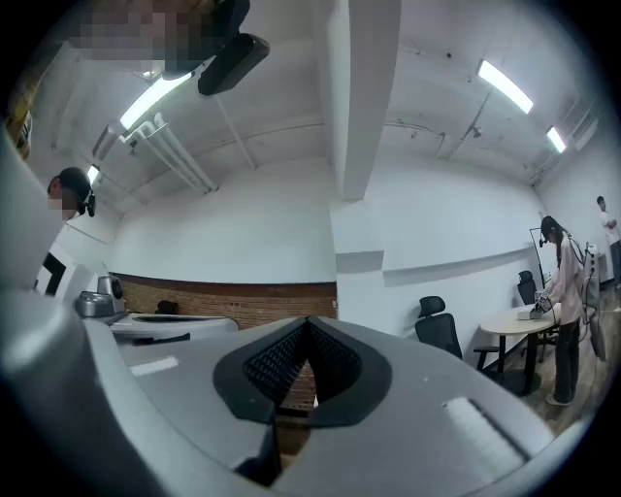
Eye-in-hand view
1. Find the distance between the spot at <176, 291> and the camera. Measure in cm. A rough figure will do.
162 cm
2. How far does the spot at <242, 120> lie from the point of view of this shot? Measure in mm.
1296 mm
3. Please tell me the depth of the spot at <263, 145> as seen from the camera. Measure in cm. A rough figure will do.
165 cm
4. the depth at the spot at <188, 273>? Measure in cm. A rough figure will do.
152 cm
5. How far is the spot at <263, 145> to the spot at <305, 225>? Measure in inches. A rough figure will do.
49 in
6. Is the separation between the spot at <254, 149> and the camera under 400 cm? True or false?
True
